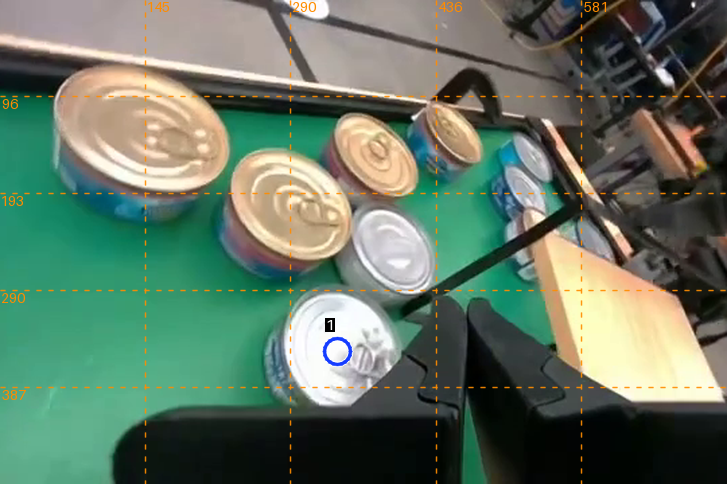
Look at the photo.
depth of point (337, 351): 274 mm
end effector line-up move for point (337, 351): 63 mm left, 100 mm down
